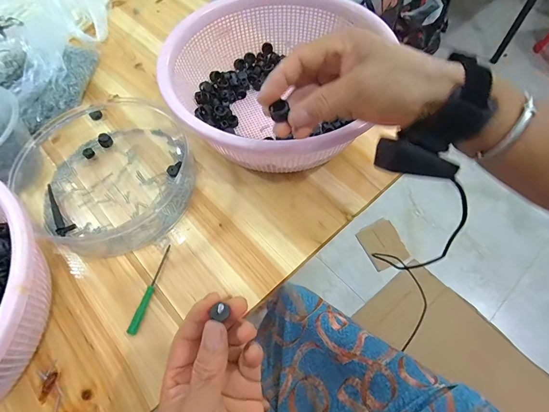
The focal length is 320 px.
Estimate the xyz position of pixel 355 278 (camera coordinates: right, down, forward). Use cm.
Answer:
(28.5, 25.7, 112.7)

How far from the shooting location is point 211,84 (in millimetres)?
457

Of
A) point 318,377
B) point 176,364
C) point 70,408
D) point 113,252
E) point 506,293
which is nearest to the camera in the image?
point 176,364

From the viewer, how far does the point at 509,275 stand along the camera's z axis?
1.151 meters

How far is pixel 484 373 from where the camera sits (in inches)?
40.73

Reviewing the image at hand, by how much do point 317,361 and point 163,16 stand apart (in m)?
0.697

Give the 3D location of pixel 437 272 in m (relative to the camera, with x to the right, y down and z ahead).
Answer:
(0.611, 0.251, 1.200)

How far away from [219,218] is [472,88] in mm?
280

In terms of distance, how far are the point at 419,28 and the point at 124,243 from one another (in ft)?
5.786

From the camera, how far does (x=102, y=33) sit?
0.541m

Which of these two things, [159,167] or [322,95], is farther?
[159,167]

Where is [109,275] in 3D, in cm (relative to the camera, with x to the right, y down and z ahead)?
(-18.6, 7.8, 35.9)

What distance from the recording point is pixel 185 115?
329 millimetres

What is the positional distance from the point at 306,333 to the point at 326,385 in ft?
0.303

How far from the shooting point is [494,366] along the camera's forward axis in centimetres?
102.5

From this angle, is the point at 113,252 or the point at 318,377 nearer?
the point at 113,252

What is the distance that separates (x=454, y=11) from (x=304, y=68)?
2004 mm

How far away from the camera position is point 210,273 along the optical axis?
0.354 metres

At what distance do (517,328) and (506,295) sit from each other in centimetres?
12.5

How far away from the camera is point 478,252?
1168mm

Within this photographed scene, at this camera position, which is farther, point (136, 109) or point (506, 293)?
point (506, 293)

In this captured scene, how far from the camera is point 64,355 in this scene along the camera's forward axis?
12.56 inches

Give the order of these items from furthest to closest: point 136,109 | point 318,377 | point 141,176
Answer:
1. point 318,377
2. point 136,109
3. point 141,176
